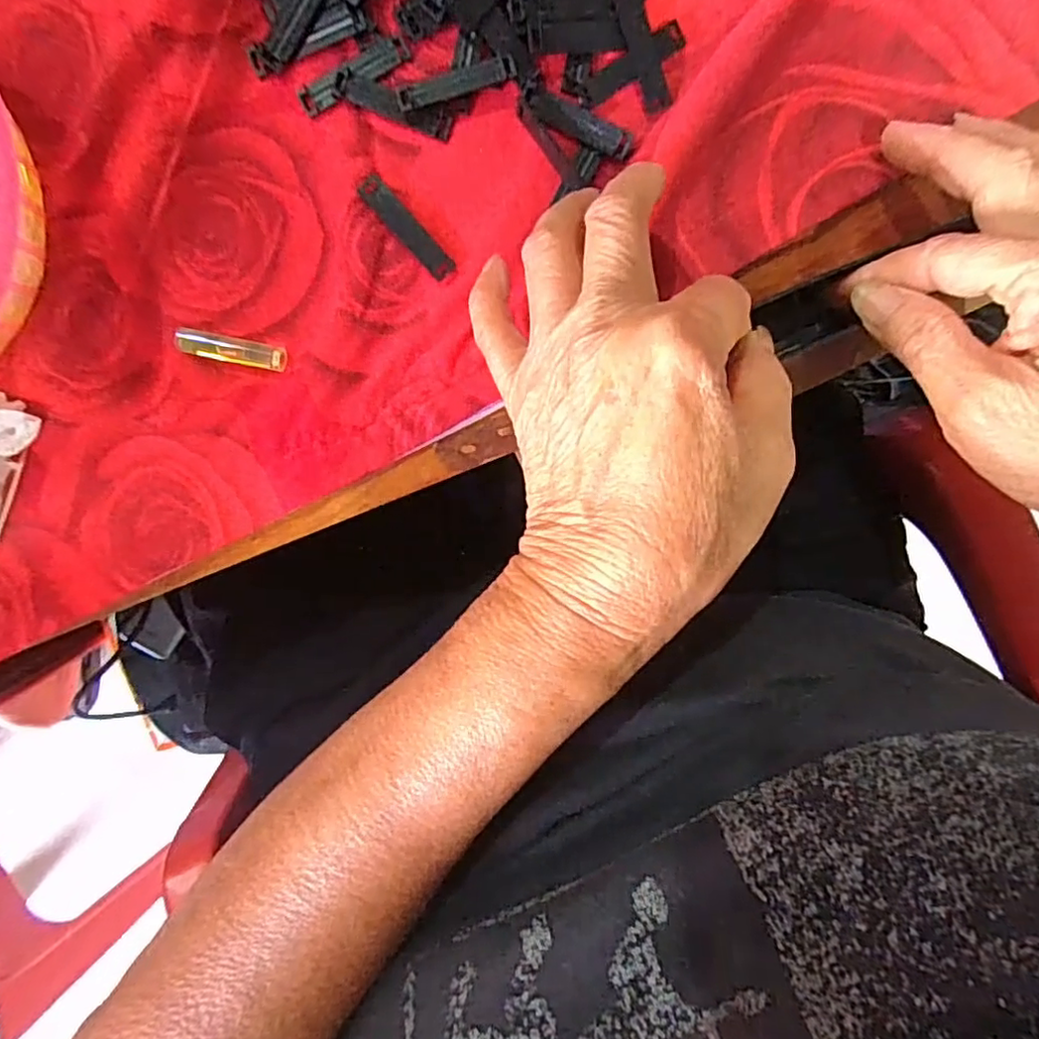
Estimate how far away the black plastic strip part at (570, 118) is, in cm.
24.1
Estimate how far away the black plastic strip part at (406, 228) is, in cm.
24.4
